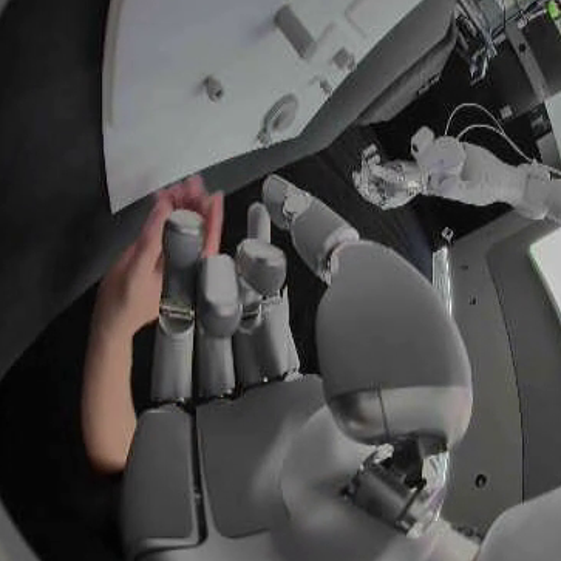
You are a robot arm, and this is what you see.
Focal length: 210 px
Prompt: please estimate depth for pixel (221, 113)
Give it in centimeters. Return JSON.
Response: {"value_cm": 18.9}

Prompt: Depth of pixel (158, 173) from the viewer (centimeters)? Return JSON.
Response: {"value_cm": 19.6}

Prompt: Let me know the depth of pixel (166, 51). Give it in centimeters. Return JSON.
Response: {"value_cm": 8.6}

